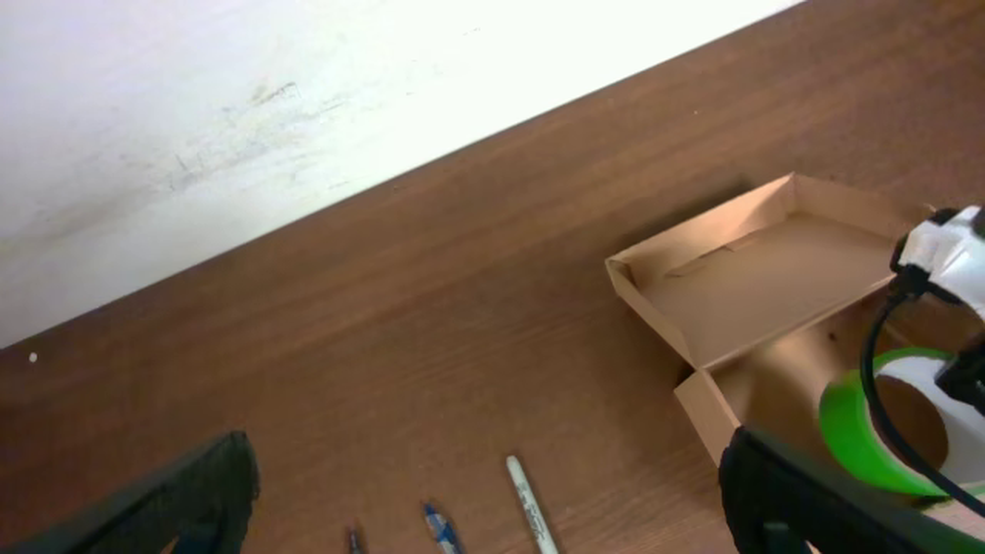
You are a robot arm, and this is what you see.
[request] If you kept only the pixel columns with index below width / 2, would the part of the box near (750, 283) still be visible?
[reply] no
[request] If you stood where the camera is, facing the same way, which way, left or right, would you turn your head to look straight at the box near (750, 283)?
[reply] right
